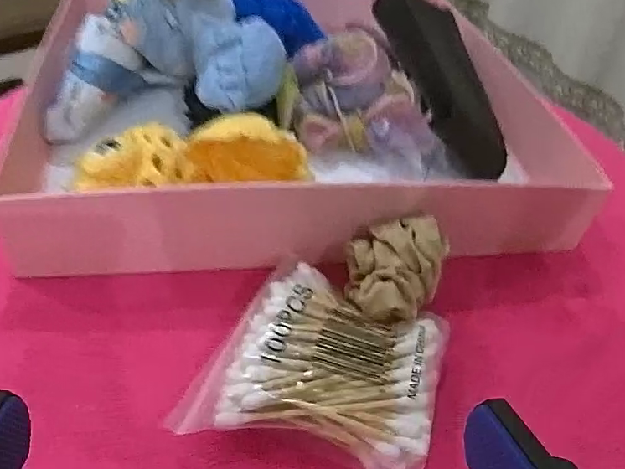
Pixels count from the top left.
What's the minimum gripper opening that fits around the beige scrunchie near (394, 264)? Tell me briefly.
About 1.5 inches, judging by the image.
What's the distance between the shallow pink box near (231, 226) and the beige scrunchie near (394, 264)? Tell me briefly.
~2.6 inches
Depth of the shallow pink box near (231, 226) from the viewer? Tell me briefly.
The depth is 8.4 inches.
